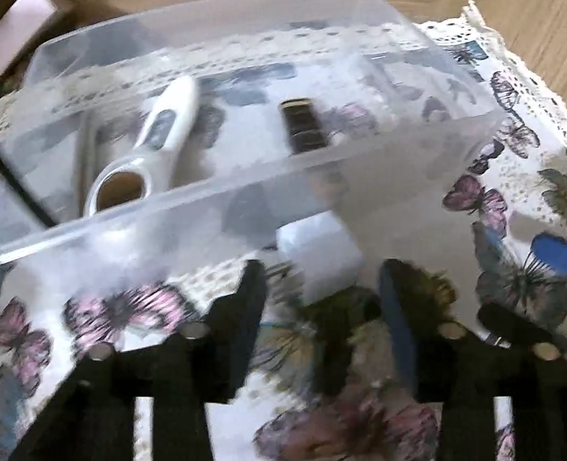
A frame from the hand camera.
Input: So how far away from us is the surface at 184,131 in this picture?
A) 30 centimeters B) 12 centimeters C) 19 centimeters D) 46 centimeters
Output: C)
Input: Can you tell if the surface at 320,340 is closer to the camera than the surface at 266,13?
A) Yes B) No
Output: A)
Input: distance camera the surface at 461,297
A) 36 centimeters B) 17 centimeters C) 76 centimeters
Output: B)
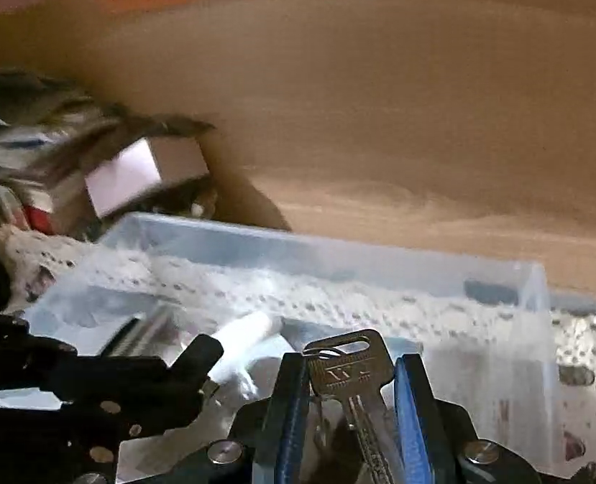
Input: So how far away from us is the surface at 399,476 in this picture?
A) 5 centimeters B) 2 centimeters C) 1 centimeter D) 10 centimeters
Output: D)
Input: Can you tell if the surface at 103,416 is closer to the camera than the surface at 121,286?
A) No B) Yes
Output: B)
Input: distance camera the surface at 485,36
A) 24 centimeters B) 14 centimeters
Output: A)
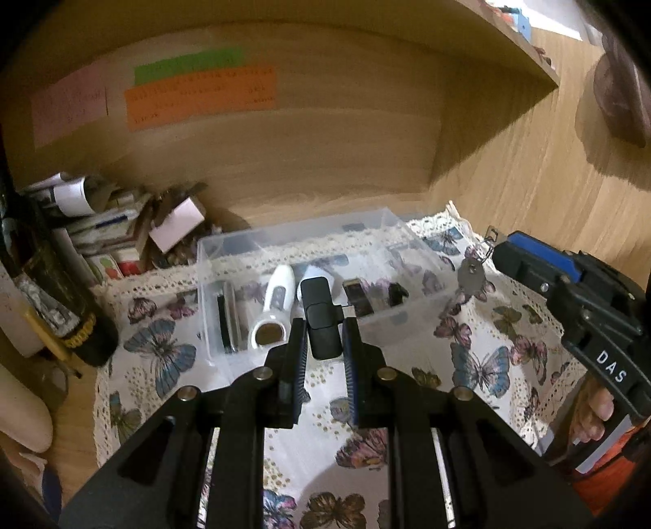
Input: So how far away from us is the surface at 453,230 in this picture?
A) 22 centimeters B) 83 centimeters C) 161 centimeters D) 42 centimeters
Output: D)
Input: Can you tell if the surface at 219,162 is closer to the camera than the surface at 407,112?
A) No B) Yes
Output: B)
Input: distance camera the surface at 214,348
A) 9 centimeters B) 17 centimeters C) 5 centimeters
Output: B)
